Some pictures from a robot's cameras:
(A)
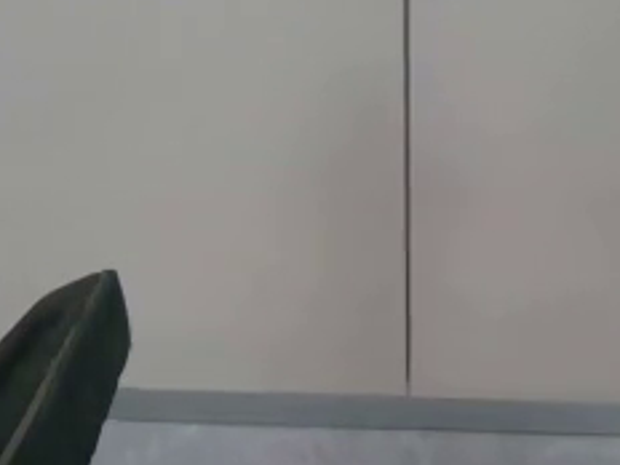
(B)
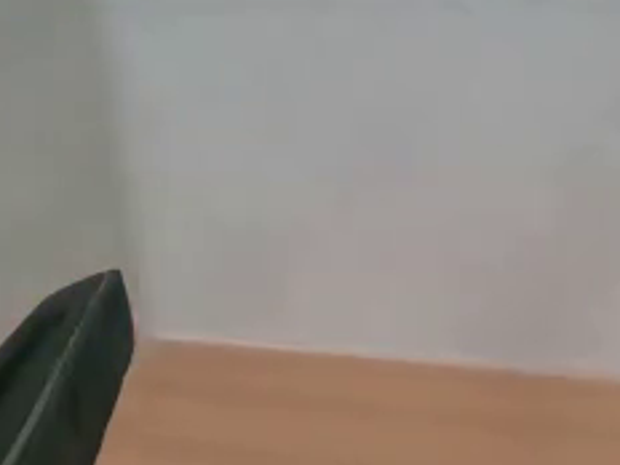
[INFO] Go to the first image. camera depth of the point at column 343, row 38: 612 mm
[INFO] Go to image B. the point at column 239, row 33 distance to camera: 936 mm
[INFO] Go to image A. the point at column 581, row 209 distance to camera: 676 mm
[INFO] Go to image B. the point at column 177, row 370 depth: 1044 mm
